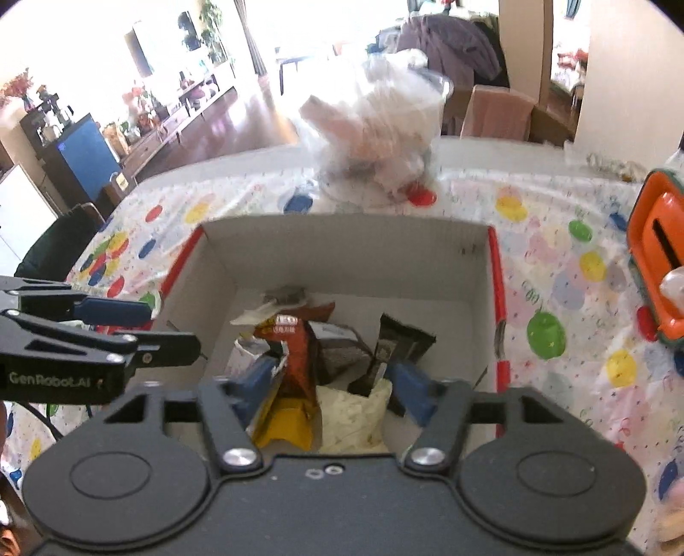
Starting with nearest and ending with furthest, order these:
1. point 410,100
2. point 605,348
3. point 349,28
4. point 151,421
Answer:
point 151,421 < point 605,348 < point 410,100 < point 349,28

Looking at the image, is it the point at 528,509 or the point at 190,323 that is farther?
the point at 190,323

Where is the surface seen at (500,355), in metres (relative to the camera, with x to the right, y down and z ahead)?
(0.100, 0.039, 0.173)

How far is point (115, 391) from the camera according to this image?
93mm

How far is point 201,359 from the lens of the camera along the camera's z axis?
1.027ft

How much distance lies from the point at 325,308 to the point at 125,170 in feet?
8.648

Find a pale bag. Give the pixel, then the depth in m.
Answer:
(355, 415), 0.219 m

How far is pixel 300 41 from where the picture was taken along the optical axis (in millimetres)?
2958

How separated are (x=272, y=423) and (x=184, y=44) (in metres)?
4.523

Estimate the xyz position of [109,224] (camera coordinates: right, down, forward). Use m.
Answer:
(-0.513, -0.152, 0.576)

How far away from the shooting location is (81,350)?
9.1 centimetres

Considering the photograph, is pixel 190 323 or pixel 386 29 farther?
pixel 386 29

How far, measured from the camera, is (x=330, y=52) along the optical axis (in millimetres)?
2668

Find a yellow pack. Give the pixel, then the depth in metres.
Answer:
[287, 424], 0.244 metres

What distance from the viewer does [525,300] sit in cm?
29.5

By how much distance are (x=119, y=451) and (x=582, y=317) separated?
0.377 m

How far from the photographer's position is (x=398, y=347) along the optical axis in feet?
0.854

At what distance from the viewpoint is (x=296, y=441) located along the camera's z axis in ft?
0.769

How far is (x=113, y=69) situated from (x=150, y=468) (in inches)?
141.73
